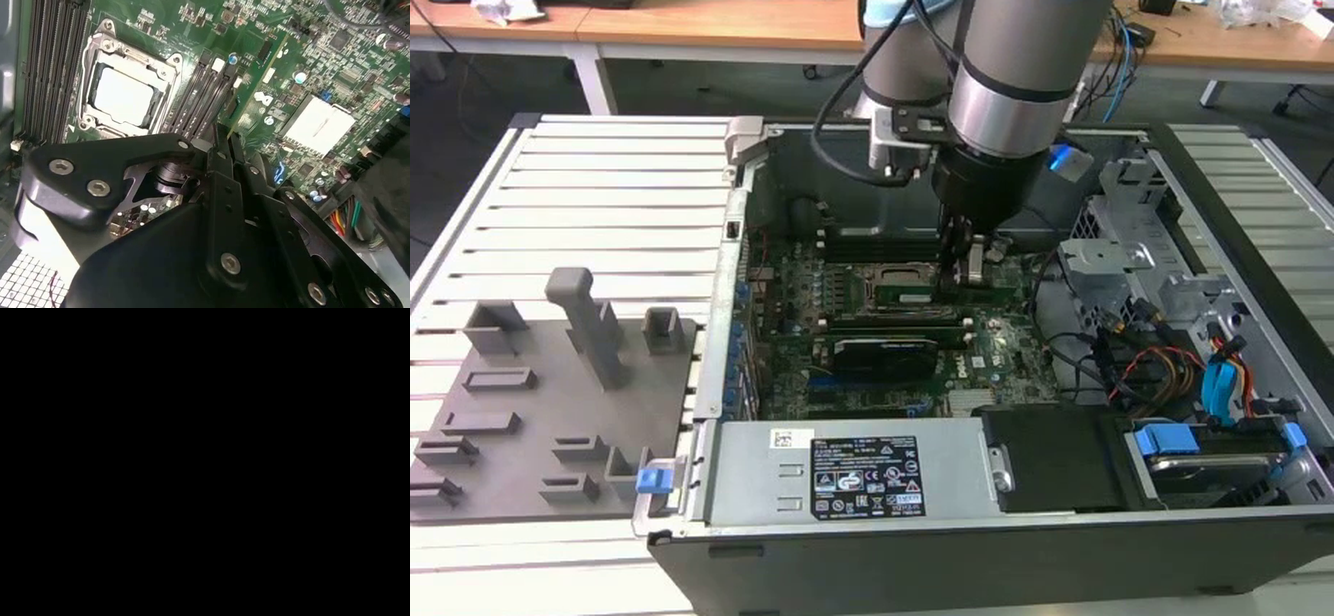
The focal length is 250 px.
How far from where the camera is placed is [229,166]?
0.408ft

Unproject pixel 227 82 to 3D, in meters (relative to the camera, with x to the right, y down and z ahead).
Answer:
(0.019, -0.056, 0.204)

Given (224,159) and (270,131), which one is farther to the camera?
(270,131)

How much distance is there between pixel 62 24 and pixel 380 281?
0.240 m

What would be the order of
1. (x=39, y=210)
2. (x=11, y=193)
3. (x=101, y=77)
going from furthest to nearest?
(x=11, y=193) > (x=101, y=77) > (x=39, y=210)

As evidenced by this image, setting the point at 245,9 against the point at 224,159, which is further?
the point at 245,9

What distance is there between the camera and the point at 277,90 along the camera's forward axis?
0.209 metres

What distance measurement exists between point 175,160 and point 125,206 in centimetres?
3.2

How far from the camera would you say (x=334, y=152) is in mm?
238

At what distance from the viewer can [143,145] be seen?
103mm

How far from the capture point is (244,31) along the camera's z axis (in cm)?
18.6

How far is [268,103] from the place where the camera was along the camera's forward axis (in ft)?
0.705

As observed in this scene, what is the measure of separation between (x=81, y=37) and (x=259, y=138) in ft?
0.554

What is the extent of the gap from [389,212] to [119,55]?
0.235 m

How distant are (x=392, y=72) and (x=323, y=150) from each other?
0.257 ft

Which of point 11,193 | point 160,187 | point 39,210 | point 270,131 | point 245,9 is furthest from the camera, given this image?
point 11,193

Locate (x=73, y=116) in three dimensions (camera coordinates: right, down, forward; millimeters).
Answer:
(-121, -33, 233)

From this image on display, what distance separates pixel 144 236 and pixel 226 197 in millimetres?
34

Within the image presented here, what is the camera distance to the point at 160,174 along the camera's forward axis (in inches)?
4.45

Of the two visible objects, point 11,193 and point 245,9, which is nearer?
point 245,9

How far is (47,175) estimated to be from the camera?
0.068 meters

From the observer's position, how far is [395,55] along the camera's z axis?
189 millimetres

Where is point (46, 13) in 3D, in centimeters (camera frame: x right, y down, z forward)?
(-11.7, -10.2, 18.5)
